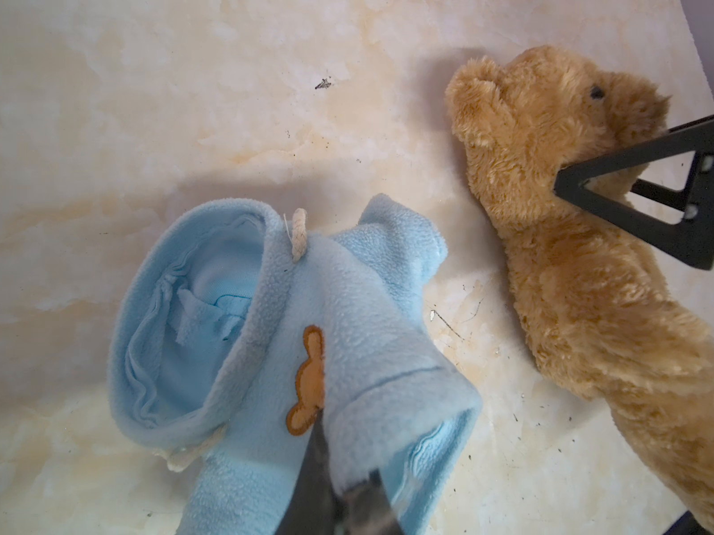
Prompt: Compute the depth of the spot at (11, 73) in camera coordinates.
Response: 5.7 inches

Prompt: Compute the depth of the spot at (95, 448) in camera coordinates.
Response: 5.7 inches

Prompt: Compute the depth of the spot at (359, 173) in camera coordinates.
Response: 8.6 inches

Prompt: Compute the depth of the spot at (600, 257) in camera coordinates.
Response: 8.0 inches

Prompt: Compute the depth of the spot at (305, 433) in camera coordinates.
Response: 3.9 inches

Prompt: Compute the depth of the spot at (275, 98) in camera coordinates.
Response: 7.9 inches

